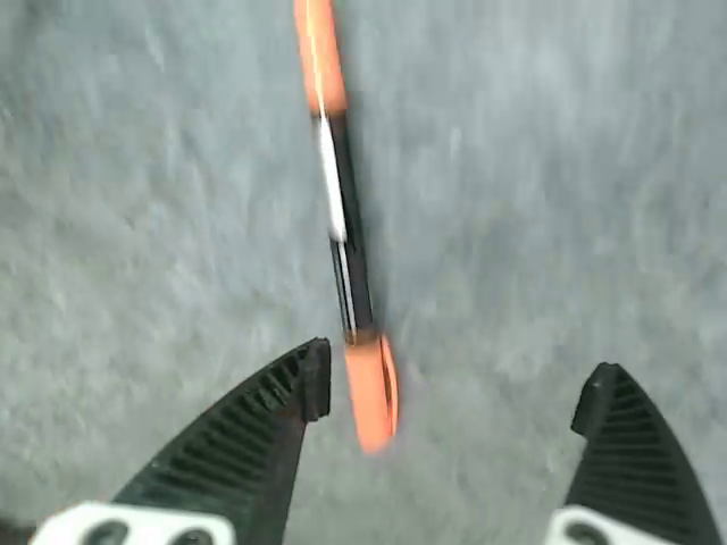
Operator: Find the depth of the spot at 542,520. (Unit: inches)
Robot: Close to 8.3in.
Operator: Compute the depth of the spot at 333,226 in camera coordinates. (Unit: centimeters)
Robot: 15.9cm from the camera.
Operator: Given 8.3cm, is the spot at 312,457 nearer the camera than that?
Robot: No
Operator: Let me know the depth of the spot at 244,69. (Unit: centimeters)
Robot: Around 14.2cm.
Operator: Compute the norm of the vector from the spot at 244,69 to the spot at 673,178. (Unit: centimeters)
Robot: I'd say 12.9cm.
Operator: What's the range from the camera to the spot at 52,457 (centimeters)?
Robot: 19.7cm from the camera.
